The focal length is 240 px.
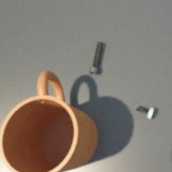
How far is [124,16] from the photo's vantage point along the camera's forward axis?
333 millimetres

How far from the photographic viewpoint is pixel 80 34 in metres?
0.34

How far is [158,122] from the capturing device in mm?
285

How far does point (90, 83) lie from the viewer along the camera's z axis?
0.32 m

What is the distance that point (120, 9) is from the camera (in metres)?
0.34

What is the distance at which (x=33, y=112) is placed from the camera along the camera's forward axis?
0.869ft
